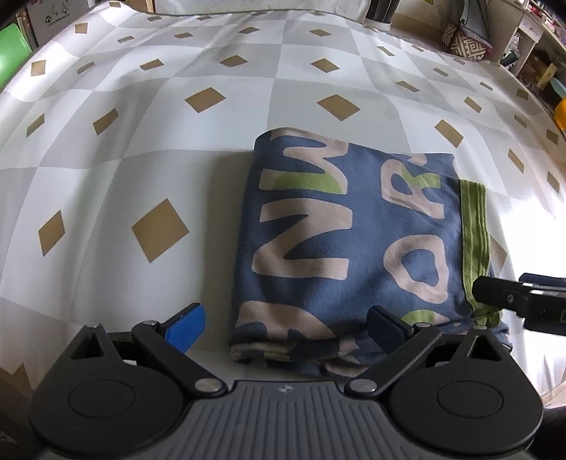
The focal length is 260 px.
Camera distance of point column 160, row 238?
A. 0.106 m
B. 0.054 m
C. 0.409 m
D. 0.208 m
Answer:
D
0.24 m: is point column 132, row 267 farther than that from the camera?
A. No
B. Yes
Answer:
A
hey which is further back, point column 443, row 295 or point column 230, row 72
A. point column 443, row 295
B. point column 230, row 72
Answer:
B
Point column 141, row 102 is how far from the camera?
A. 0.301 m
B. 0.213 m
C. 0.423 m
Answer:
A
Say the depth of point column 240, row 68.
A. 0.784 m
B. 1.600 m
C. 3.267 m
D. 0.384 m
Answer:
D
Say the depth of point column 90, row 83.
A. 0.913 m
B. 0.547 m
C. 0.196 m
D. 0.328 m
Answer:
D
